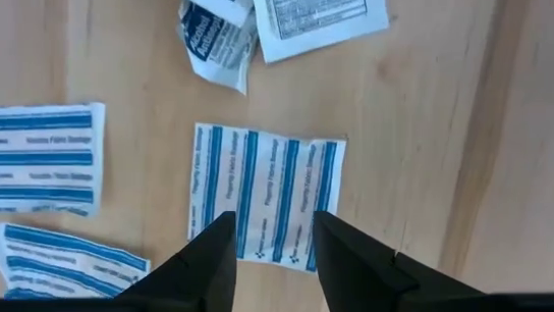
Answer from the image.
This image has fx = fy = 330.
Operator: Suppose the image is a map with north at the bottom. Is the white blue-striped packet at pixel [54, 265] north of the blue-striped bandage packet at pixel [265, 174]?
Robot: yes
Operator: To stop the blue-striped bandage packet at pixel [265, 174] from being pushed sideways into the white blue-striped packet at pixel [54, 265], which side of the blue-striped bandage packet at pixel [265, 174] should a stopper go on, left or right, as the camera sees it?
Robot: left
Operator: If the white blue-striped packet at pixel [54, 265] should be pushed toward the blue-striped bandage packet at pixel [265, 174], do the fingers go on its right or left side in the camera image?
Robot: left
